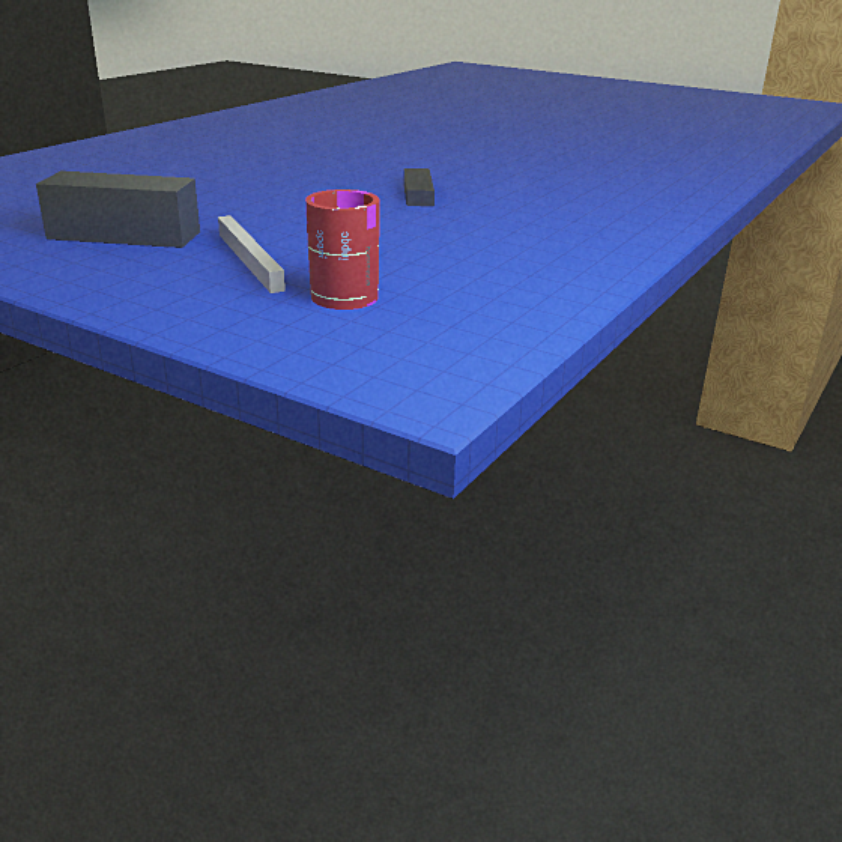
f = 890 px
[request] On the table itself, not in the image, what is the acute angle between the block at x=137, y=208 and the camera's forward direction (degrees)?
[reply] approx. 84°
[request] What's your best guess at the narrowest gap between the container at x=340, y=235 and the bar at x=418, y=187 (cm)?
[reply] approx. 20.8 centimeters
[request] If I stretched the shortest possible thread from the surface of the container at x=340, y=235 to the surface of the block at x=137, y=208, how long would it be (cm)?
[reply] approx. 14.2 centimeters
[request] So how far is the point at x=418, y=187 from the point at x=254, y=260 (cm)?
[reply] approx. 23.6 centimeters
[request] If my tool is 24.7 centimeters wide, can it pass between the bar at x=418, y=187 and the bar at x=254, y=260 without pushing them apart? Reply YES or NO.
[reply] NO
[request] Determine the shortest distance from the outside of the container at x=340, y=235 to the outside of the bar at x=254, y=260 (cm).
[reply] approx. 2.0 centimeters
